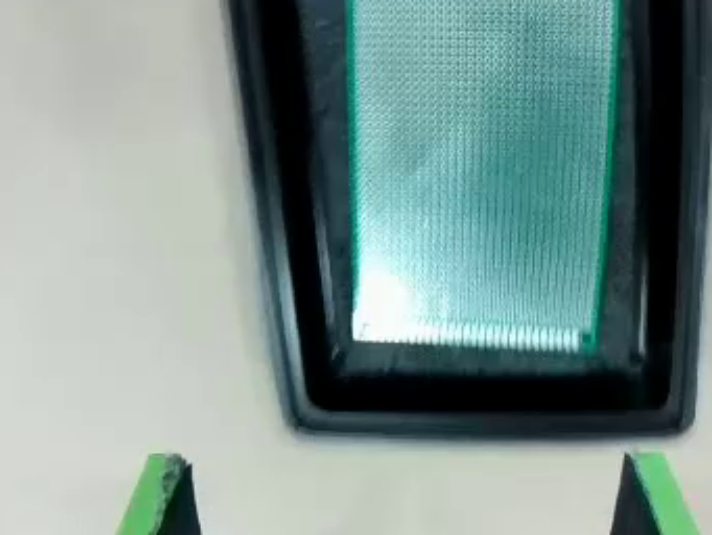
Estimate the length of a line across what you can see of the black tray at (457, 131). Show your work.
Actual span ~ 13.4 cm
Edge pixels: (247, 136), (709, 127)
Span in the image = sqrt((709 - 247)**2 + (136 - 127)**2) = 462 px
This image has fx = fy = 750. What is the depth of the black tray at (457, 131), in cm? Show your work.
Depth = focal length * actual span / span in the image = 750 * 13.4 / 462 = 21.8 cm
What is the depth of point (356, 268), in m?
0.244
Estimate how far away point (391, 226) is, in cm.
23.8
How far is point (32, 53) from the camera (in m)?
0.248
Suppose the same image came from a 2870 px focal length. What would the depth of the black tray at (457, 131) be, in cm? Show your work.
Depth = focal length * actual span / span in the image = 2870 * 13.4 / 462 = 83.2 cm
